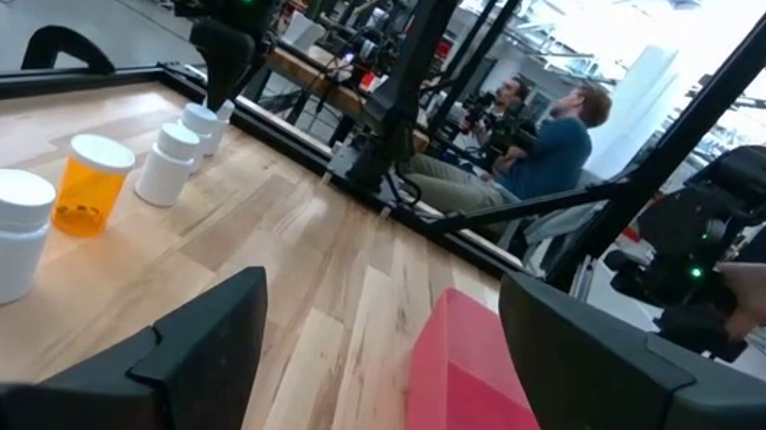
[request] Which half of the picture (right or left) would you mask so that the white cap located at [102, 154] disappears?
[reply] Left.
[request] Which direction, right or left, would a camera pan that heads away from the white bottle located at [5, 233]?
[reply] Right.
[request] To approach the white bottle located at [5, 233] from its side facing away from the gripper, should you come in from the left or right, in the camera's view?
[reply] Left.
